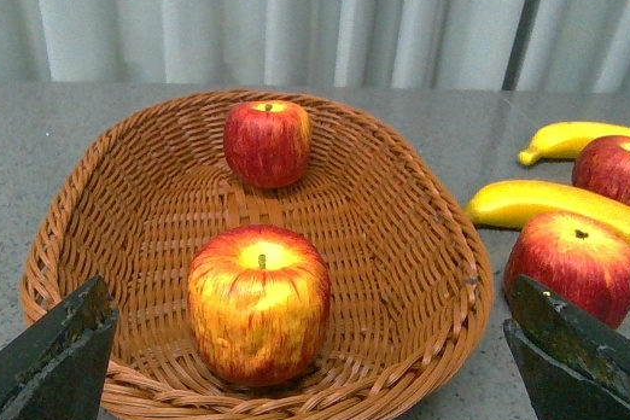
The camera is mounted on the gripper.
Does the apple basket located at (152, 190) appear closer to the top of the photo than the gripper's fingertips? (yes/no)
Yes

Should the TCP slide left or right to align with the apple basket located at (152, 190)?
Left

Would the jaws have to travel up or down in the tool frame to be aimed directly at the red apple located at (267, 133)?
Down

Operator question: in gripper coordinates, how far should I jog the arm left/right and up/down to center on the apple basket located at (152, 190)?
9.4 cm left, then 13.2 cm down

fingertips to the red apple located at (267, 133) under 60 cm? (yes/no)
Yes

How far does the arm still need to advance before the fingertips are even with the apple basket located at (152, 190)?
25.9 cm

